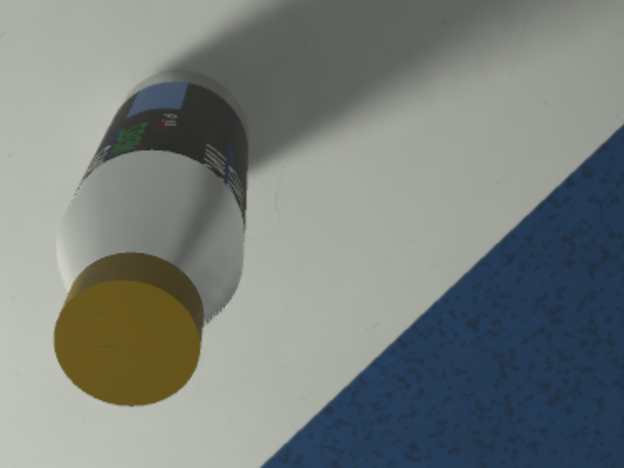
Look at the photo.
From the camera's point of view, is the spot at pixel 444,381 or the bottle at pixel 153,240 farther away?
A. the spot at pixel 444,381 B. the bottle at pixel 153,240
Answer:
A.
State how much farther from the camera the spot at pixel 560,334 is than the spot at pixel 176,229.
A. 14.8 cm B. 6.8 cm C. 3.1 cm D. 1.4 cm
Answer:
A.
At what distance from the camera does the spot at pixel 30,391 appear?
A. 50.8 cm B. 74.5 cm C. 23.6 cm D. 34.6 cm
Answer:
D.
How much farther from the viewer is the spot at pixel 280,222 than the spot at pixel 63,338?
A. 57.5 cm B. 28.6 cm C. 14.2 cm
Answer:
C.
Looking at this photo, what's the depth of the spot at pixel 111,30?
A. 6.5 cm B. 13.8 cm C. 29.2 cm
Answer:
C.
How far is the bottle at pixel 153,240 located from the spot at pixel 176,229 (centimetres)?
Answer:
0.7 cm.
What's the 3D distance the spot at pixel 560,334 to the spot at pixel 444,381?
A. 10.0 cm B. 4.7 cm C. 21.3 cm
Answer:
B.
